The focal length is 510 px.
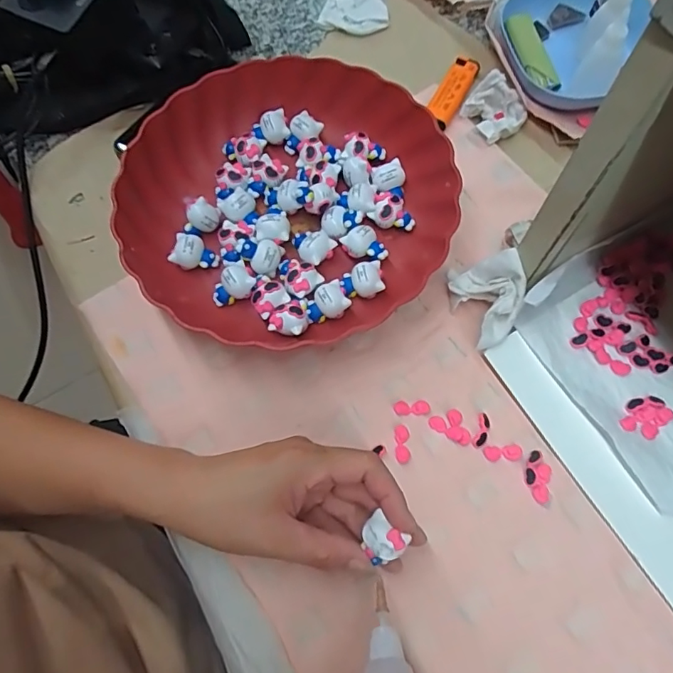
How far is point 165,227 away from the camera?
1.301 feet

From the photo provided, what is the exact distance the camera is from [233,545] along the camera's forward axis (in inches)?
11.12

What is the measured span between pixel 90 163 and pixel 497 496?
16.76 inches

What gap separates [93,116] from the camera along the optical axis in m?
0.45

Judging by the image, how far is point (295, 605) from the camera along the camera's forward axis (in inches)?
12.26

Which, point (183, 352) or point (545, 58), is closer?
point (183, 352)

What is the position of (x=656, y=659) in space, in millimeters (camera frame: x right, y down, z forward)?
(186, 188, 296)

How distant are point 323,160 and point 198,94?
0.11 meters

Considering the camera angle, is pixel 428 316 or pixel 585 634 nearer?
pixel 585 634

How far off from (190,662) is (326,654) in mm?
117

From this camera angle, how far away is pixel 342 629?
1.003 ft

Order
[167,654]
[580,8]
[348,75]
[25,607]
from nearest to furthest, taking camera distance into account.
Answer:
[25,607], [167,654], [348,75], [580,8]

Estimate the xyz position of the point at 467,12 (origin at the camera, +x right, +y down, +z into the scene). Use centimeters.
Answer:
(12.7, -31.5, 49.6)

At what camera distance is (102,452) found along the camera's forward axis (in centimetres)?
31.0

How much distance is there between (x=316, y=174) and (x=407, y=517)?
0.27m

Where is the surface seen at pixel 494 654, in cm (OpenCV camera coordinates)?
(9.3, 18.8, 30.1)

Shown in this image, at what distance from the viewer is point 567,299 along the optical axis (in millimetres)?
362

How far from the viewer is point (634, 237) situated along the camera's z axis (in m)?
0.37

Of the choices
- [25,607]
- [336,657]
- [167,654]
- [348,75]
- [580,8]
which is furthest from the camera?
[580,8]

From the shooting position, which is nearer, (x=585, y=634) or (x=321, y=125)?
(x=585, y=634)

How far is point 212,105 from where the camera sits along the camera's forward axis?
1.360 feet

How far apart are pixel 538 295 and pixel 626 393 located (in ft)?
0.29

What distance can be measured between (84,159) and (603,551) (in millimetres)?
502
